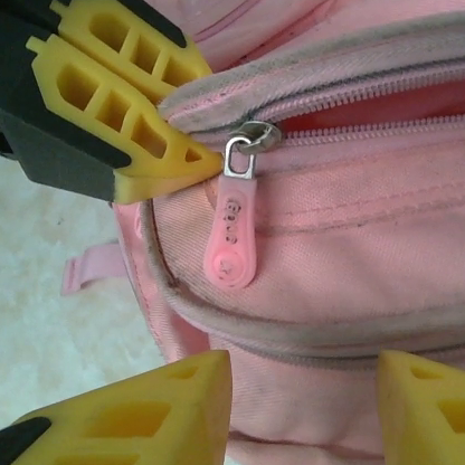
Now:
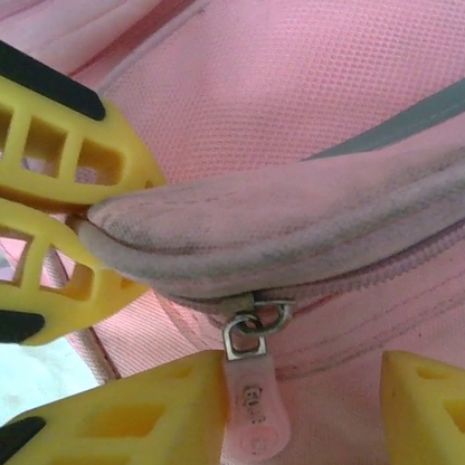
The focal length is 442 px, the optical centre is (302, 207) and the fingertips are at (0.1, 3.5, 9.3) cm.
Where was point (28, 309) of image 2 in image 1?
[122, 148]
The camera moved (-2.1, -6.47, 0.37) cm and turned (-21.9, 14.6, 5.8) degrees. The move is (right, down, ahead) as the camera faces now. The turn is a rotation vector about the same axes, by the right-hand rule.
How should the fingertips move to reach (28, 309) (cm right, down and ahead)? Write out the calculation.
Same point in image 1: (122, 148)
Lens distortion: small
With the camera's turn undone = (122, 148) rotated by (21.9, -14.6, -5.8) degrees = (-87, -39)
Disparity in y = -39 − 309 = -348 px
Pixels from centre = -39 − 207 = -246 px
Depth = (focal length × move down − pixels from centre × move ahead) ÷ disparity = (442 × (-6.47) − (-246) × 0.37) ÷ (-348) = (-2859.74 − (-91.02)) ÷ (-348) = -2768.72 ÷ (-348) = 8.0 cm
Right of the camera = (x − centre x) × depth ÷ focal length = (28 − 302) × 8.0 ÷ 442 = -5.0 cm
Down from the camera = (y − centre y) × depth ÷ focal length = (309 − 207) × 8.0 ÷ 442 = 1.8 cm
Offset = (right, down, depth) − fingertips = (-5.0, 1.8, 8.0) − (0.1, 3.5, 9.3) = (-5.1, -1.7, -1.3) cm
If I closed now, would that point be between the fingertips? no
